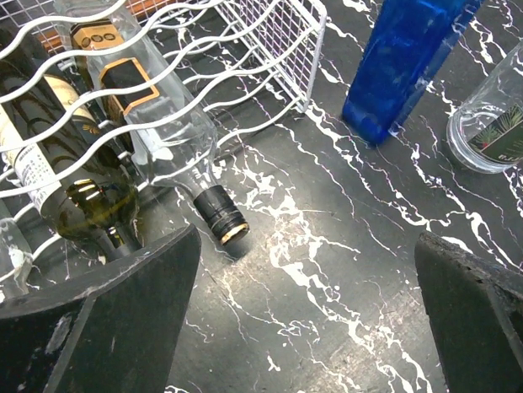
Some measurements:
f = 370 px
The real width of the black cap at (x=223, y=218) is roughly 2.6 cm.
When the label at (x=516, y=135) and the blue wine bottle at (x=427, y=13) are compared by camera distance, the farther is the label.
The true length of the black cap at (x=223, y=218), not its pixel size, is 4.9 cm.
